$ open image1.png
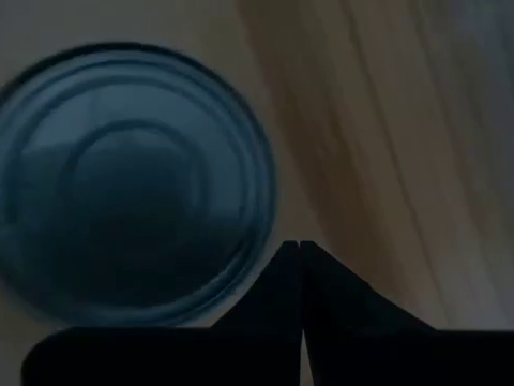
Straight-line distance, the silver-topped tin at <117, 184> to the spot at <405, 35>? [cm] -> About 15.9 cm
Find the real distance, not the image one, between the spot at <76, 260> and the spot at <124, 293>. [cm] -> About 2.2 cm
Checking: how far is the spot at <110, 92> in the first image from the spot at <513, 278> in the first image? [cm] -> About 24.1 cm
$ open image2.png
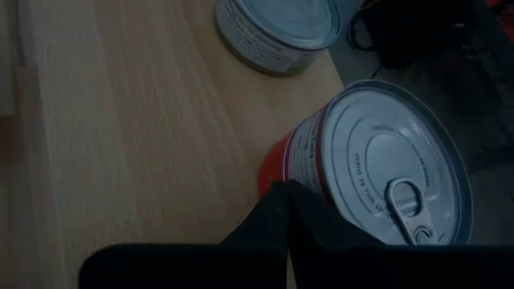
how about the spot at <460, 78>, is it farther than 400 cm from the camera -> No
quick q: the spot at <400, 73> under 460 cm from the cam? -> Yes
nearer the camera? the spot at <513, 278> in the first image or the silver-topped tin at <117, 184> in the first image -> The silver-topped tin at <117, 184> in the first image
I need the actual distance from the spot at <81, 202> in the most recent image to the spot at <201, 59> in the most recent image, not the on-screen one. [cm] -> About 10.5 cm
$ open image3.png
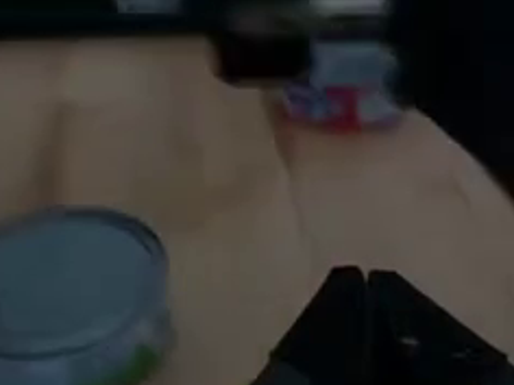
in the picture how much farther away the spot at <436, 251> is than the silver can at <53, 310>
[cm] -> About 7.1 cm
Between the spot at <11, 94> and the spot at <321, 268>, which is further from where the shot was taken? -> The spot at <11, 94>
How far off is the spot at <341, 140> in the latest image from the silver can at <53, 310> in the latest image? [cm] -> About 21.5 cm
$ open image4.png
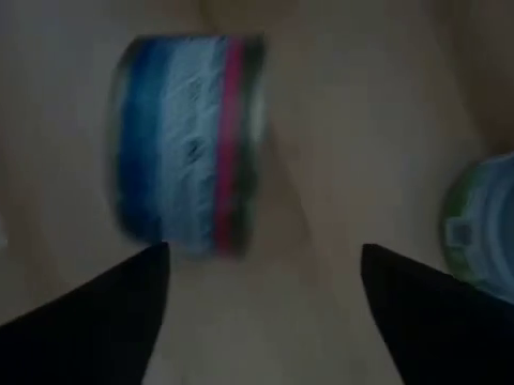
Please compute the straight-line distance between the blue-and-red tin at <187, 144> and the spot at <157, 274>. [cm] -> About 3.5 cm
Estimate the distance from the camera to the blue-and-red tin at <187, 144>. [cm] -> About 9.3 cm
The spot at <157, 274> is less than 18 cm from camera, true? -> Yes
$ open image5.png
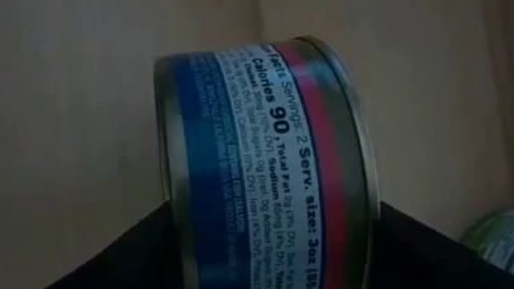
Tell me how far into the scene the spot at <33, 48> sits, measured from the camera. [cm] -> About 15.6 cm
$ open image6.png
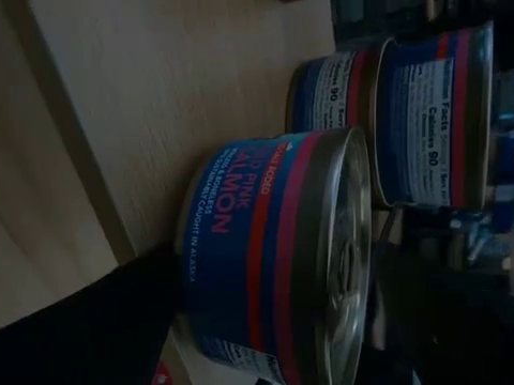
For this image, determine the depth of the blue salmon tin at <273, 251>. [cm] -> About 8.4 cm
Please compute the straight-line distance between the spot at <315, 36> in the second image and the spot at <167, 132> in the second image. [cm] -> About 11.2 cm
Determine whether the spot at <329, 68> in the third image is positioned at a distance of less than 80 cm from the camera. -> Yes
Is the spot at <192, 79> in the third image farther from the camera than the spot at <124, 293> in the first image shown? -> Yes
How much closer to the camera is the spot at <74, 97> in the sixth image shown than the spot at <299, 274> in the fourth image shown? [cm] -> 9.8 cm
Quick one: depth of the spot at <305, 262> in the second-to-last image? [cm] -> About 8.8 cm
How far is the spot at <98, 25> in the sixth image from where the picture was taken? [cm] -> About 8.5 cm
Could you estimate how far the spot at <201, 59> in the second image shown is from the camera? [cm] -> About 16.7 cm
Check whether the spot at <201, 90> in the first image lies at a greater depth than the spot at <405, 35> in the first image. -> No
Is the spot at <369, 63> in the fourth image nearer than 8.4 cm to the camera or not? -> No
